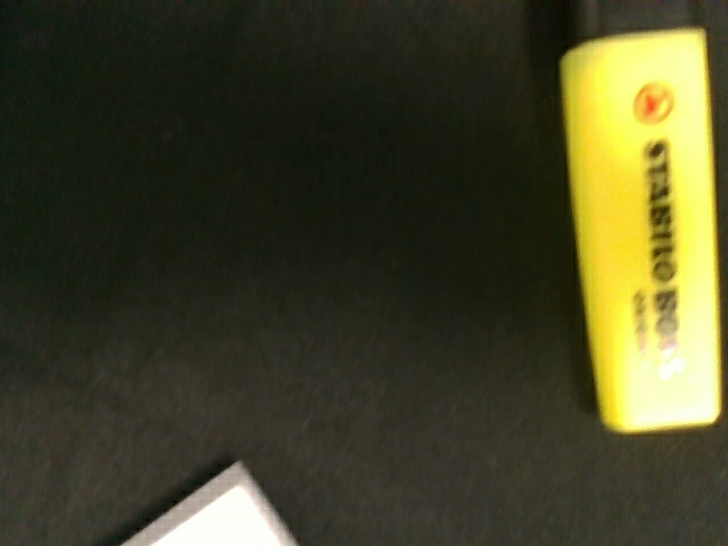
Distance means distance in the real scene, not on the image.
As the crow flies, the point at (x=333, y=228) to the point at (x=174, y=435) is 5.6 cm.
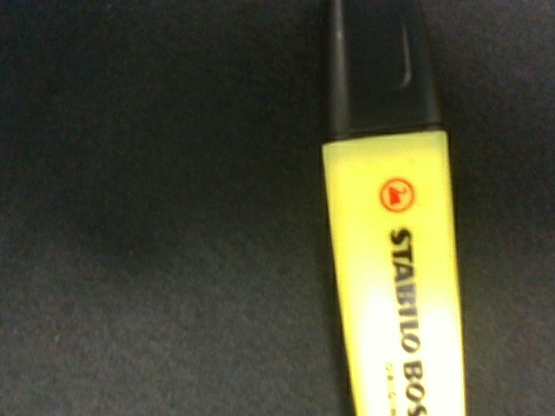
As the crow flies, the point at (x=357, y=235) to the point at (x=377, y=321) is 1.9 cm.
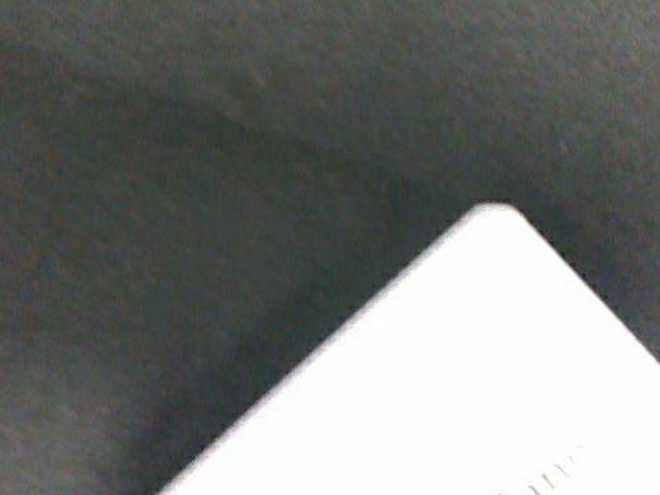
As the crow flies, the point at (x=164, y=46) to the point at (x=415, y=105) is 4.3 cm.
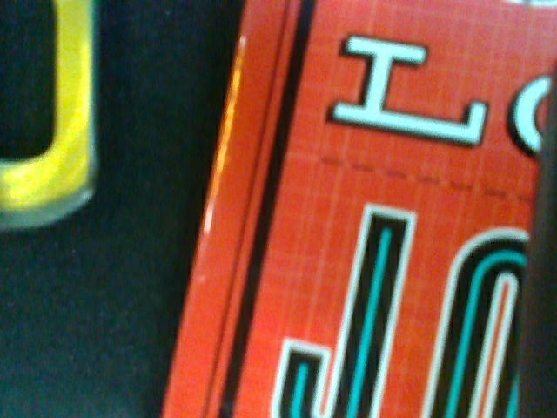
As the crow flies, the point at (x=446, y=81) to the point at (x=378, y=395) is 3.8 cm.
